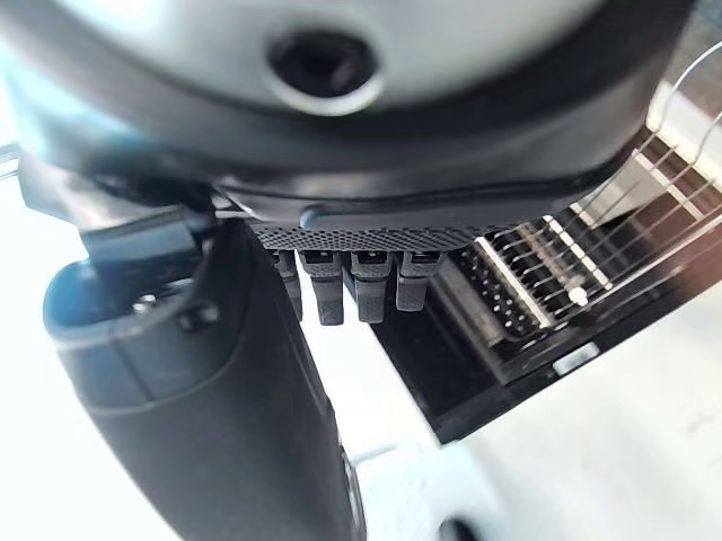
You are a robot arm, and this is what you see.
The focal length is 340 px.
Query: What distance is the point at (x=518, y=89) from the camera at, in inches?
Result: Approximately 2 in.
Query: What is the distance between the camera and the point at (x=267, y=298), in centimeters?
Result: It's roughly 6 cm from the lens.
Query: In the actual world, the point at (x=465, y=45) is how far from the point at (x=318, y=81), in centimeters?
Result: 2 cm
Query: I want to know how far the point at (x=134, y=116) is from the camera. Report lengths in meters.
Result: About 0.04 m from the camera.
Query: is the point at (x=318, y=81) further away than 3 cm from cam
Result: Yes.
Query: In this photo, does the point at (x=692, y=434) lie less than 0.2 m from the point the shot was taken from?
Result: No.
